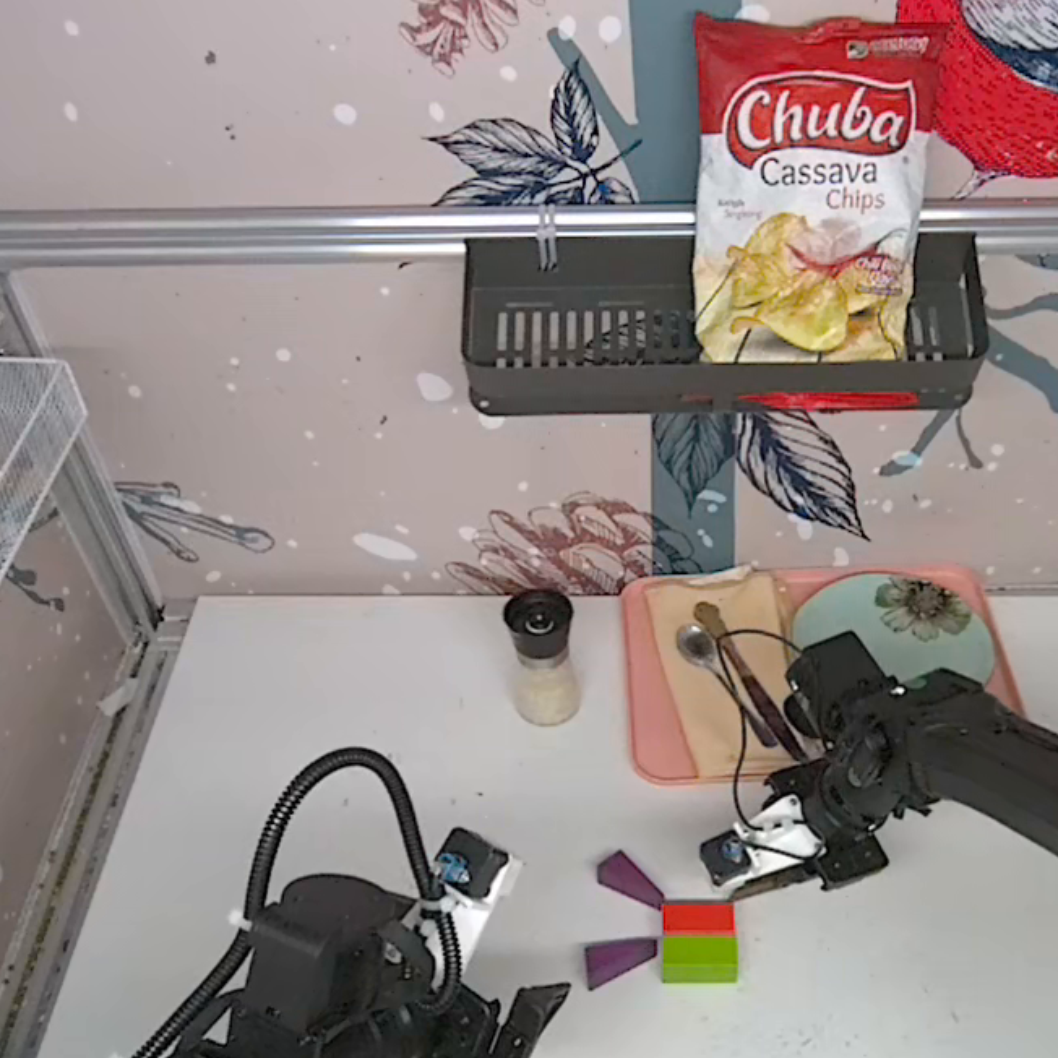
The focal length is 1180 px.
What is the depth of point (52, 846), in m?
1.102
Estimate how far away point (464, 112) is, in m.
0.905
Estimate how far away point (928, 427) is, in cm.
113.6
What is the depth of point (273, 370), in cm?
106.4
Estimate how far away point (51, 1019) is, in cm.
95.4
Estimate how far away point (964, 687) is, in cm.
77.8
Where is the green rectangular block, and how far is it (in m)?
(687, 959), 0.960 m
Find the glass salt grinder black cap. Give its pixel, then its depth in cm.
(537, 619), 105.7 cm
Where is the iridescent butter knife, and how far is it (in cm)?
(708, 612), 120.9 cm
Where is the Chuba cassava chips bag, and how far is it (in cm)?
(813, 140), 84.7 cm
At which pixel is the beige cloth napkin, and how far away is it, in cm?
(719, 735), 110.7 cm
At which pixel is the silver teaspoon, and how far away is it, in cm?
(695, 645), 116.1 cm
